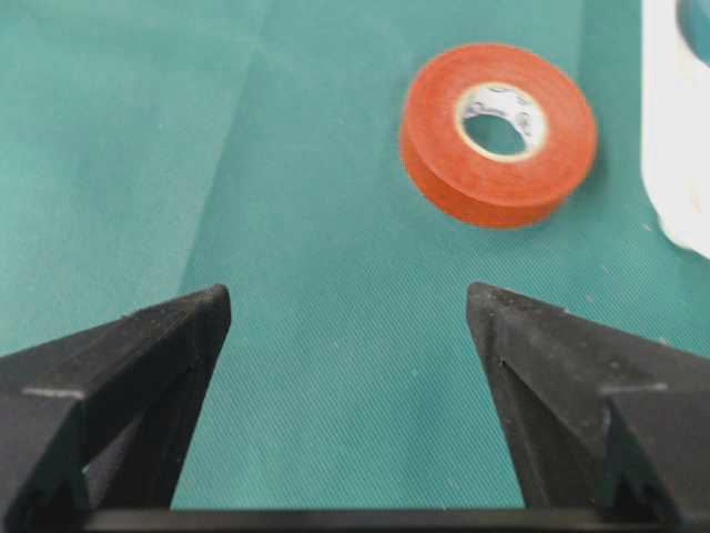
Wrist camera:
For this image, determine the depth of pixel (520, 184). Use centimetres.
It's 26.7 centimetres away.
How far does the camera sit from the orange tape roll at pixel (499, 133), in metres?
0.297 metres.
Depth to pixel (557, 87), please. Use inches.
Approximately 11.3 inches.
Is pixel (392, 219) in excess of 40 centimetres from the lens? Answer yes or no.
no
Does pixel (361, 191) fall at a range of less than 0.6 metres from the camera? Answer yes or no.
yes
